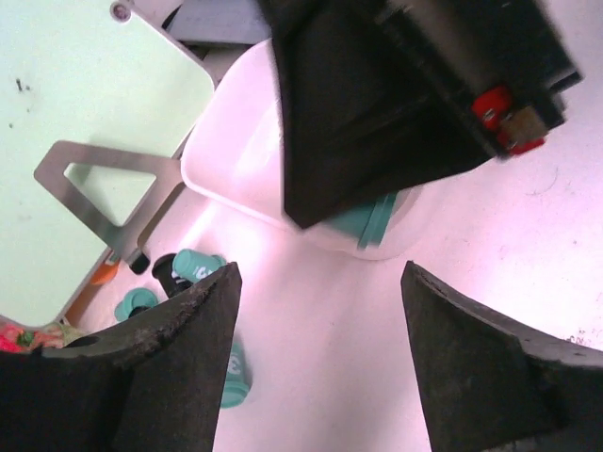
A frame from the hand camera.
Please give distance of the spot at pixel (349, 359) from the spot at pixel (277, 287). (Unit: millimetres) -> My estimate is 89 millimetres.
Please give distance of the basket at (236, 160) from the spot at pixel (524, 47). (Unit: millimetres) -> My estimate is 340 millimetres.
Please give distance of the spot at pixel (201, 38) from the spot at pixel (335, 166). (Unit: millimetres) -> My estimate is 428 millimetres.
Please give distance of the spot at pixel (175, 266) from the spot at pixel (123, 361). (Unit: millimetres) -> My estimate is 282 millimetres.
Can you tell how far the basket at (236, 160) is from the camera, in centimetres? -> The basket at (236, 160) sits about 38.9 centimetres away.
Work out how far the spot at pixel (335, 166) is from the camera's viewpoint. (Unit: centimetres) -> 11.7 centimetres, roughly.
